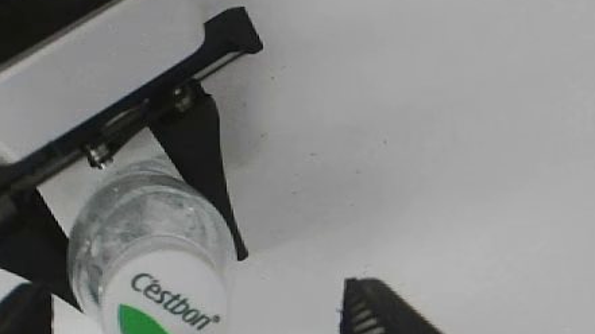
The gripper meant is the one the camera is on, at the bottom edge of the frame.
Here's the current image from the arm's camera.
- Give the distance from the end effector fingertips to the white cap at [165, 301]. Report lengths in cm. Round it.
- Roughly 4 cm.
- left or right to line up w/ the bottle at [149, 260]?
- Left, that's it.
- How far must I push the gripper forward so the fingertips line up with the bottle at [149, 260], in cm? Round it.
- About 3 cm.
